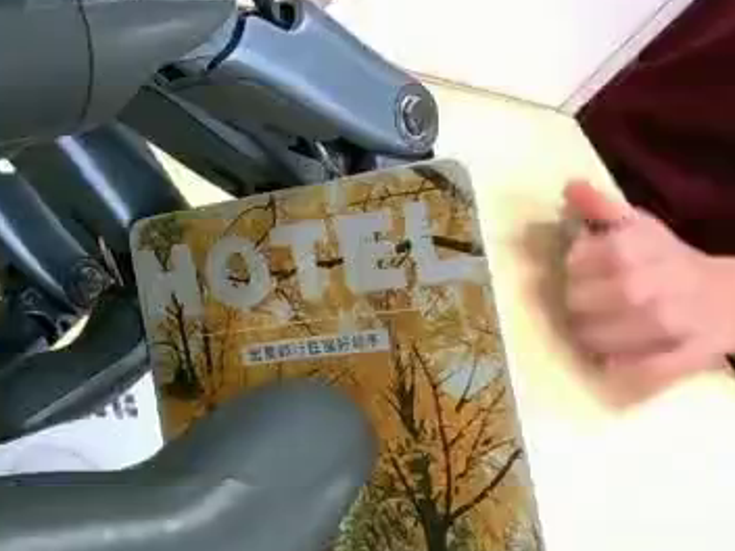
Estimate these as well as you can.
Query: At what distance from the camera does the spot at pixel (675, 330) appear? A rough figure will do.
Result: 375 mm
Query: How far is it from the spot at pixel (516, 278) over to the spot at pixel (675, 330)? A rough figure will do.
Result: 70 mm
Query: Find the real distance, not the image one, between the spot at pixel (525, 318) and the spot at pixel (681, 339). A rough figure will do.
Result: 68 mm
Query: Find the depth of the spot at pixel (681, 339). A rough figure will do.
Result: 379 mm
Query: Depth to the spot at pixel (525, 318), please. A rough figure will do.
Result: 378 mm
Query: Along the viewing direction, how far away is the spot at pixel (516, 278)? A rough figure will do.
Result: 393 mm
